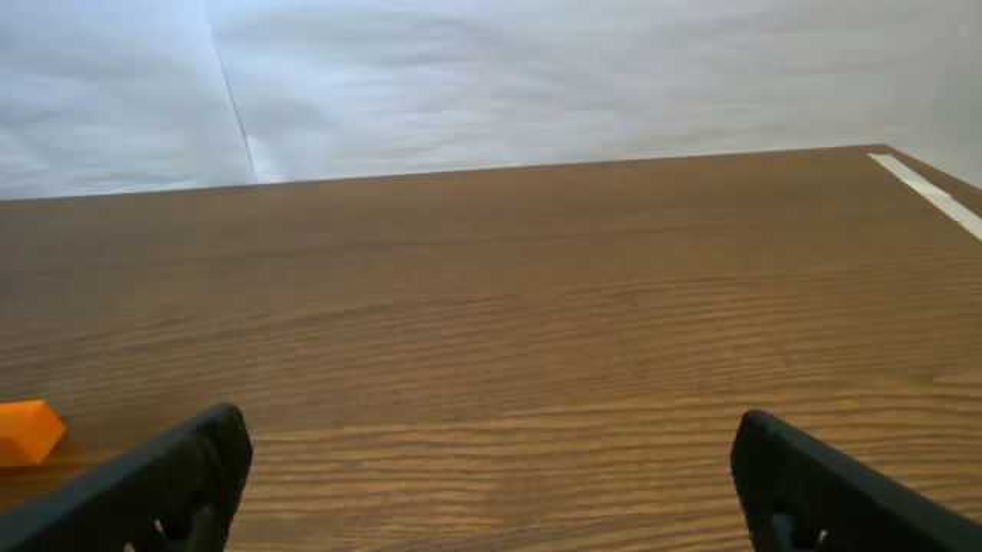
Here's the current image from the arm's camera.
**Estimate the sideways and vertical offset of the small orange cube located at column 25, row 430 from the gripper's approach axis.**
26.5 cm to the left, 13.4 cm down

